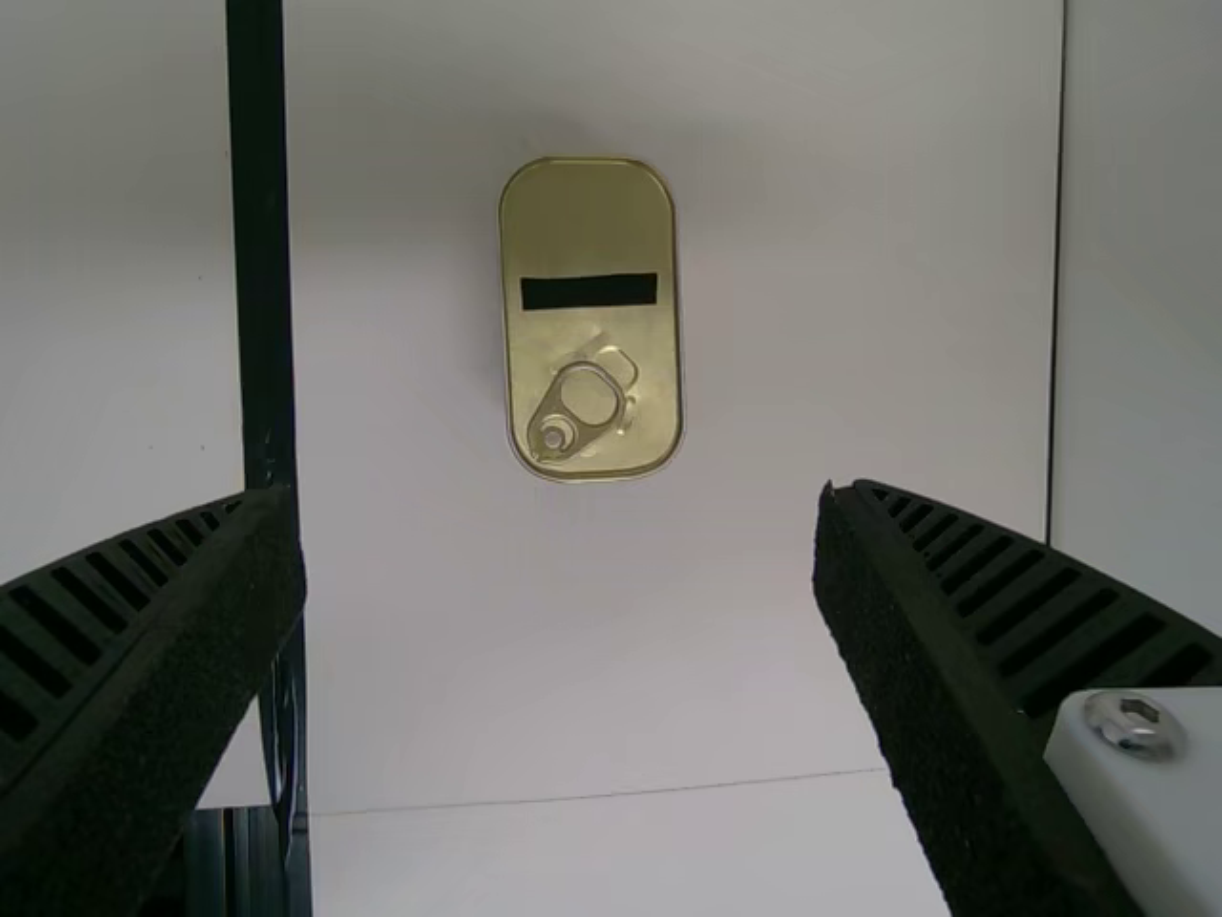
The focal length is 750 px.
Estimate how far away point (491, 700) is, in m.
0.287
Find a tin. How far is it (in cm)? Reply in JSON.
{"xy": [594, 316], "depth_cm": 23.7}
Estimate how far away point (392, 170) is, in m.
0.269
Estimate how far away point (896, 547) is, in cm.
9.6
